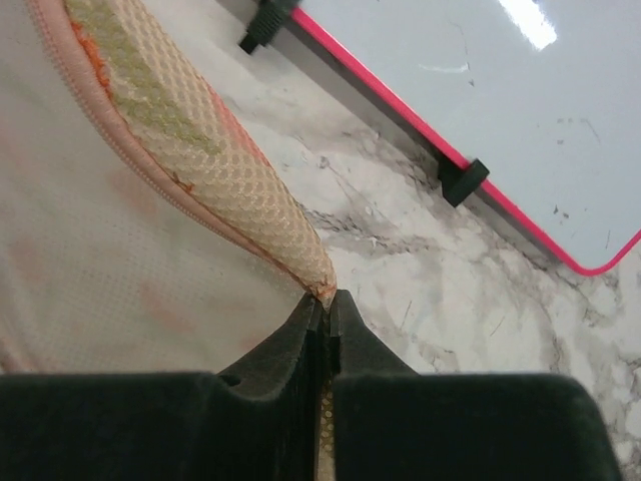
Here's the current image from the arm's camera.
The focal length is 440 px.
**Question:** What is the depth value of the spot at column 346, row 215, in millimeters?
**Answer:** 266 millimetres.

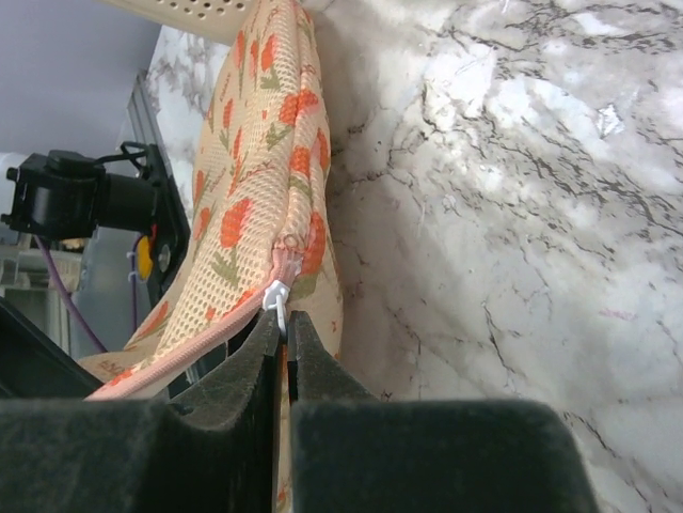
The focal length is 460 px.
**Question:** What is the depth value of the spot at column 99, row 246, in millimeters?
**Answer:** 798 millimetres.

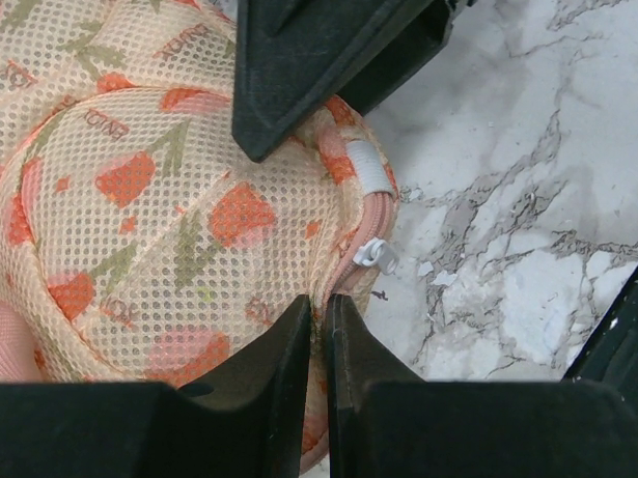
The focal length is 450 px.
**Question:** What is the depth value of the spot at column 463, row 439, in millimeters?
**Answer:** 30 millimetres.

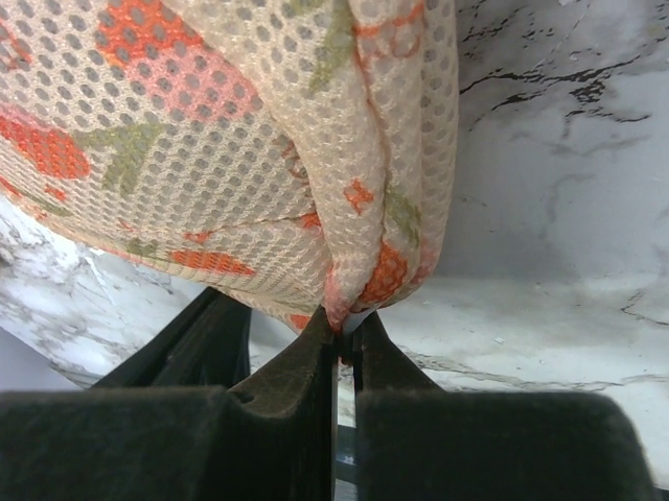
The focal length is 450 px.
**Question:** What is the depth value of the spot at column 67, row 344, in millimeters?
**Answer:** 529 millimetres.

